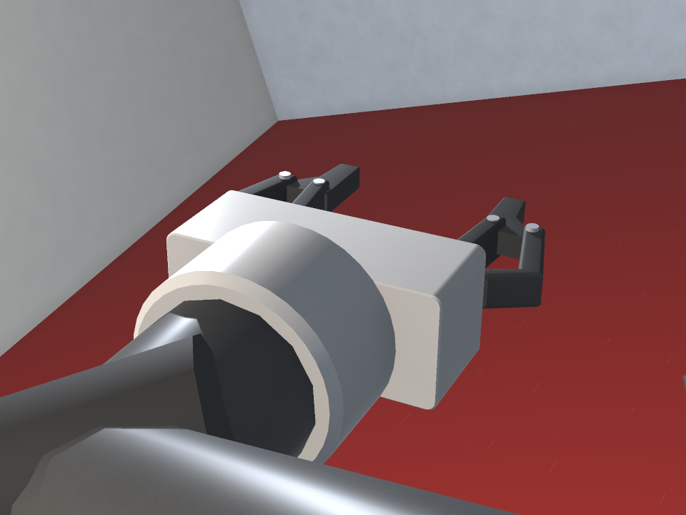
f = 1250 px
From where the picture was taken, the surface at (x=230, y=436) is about 1.0 feet away.
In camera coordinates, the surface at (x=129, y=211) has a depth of 11.2 feet.
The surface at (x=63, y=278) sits 10.5 feet from the camera.
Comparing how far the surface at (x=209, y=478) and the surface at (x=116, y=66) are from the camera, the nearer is the surface at (x=209, y=478).
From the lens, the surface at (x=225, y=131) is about 12.5 feet away.
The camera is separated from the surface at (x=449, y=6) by 11.7 feet.
